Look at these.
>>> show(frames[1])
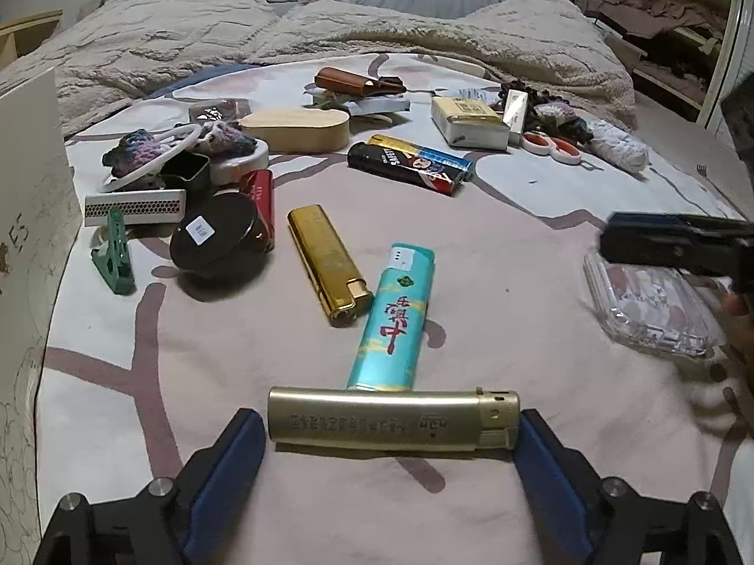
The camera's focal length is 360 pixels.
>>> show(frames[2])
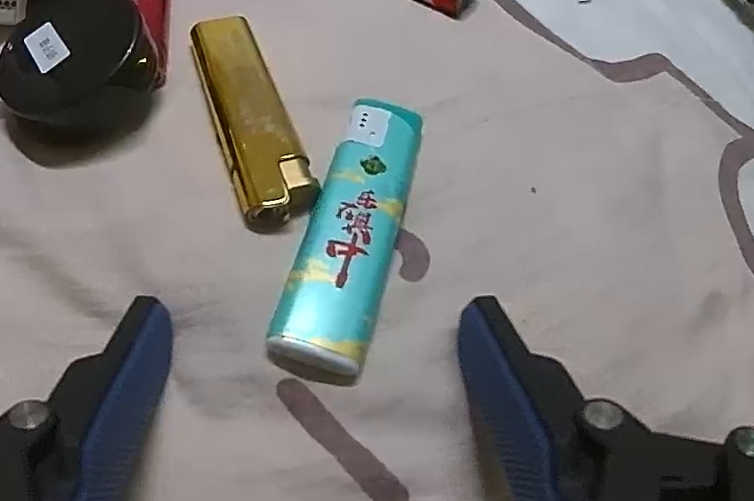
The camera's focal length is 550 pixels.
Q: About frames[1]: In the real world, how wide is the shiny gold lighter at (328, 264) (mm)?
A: 21 mm.
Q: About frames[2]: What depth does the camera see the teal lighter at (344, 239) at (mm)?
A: 128 mm.
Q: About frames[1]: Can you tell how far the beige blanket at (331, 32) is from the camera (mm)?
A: 399 mm.
